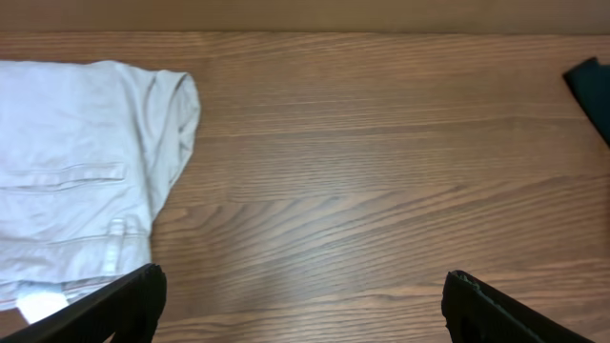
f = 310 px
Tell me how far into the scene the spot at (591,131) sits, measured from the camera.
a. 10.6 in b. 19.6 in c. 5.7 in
b

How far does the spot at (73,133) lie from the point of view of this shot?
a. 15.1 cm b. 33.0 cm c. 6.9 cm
b

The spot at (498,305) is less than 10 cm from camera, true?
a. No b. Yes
b

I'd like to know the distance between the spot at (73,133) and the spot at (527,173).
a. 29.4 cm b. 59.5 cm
b

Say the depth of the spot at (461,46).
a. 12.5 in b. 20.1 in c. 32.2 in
b

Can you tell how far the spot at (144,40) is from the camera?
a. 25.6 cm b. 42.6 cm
b

